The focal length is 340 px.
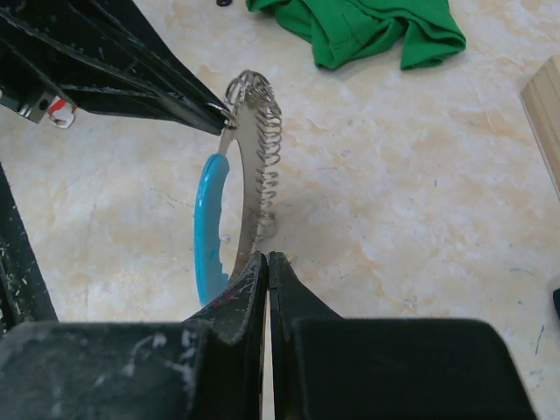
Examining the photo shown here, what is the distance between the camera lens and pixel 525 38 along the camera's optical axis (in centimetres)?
38.7

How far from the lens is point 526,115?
0.35m

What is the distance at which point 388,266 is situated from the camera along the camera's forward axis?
30.0 centimetres

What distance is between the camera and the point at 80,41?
0.13 metres

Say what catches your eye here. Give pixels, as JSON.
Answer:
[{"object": "keyring", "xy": [211, 220]}]

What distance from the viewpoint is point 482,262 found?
0.30 meters

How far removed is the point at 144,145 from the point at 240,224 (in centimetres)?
14.3

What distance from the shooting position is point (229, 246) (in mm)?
317

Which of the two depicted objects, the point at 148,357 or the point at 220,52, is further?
the point at 220,52

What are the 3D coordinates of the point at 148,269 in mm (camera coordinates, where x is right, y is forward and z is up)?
(-121, 314, -52)

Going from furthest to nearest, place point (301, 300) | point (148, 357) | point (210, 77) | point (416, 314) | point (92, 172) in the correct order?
point (210, 77)
point (92, 172)
point (416, 314)
point (301, 300)
point (148, 357)

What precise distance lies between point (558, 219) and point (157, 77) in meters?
0.35

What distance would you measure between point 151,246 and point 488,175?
328 millimetres

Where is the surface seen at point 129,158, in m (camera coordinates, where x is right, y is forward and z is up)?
(-0.160, 0.362, 0.057)

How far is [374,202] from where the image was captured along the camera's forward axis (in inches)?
12.76

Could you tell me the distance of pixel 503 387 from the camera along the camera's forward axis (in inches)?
1.20

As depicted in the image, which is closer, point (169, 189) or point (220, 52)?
point (169, 189)

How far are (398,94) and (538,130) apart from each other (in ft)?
0.46
